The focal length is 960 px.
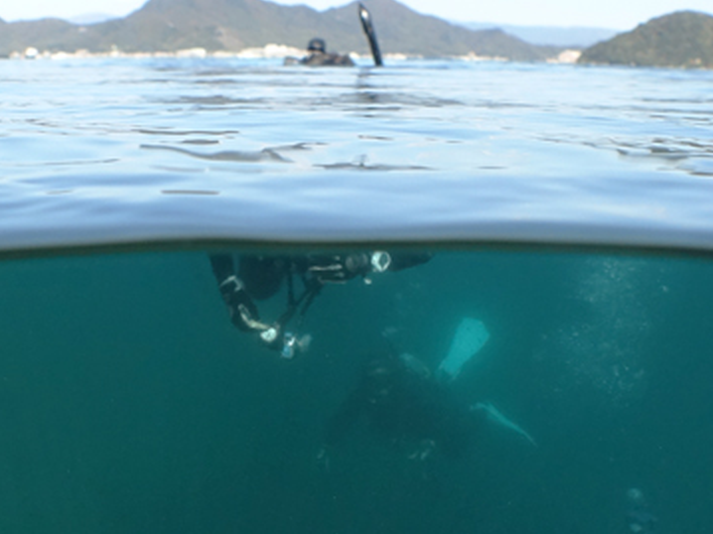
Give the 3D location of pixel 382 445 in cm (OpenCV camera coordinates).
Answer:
(30, 205, 1104)

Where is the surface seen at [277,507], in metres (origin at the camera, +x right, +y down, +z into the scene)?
(-0.96, 2.94, 11.82)

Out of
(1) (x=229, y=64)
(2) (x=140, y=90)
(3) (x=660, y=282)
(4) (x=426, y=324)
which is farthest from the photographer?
(1) (x=229, y=64)

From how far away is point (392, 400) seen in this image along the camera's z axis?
10.2 m

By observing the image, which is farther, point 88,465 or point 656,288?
point 88,465

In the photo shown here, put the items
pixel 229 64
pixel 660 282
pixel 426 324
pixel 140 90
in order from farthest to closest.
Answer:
pixel 229 64 > pixel 140 90 > pixel 426 324 > pixel 660 282

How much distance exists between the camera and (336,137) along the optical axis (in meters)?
10.3

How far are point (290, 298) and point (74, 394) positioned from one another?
15.2 ft

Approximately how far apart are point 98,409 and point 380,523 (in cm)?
408

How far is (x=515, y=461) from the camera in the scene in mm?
13735

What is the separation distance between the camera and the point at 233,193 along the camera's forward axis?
26.0 feet

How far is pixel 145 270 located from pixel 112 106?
5372 mm

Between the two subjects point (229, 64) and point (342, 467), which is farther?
point (229, 64)

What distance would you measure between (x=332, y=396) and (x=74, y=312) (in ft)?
10.9

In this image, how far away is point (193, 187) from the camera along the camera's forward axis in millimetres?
8030

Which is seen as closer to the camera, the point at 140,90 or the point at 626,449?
the point at 626,449

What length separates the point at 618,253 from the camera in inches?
334

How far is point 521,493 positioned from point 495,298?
364 centimetres

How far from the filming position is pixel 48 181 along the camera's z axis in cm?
826

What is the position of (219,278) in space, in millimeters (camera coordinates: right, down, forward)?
(-1263, 107, 8921)

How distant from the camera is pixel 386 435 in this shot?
10.7 m

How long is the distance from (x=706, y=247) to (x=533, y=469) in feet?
20.5

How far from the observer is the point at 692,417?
1297 centimetres
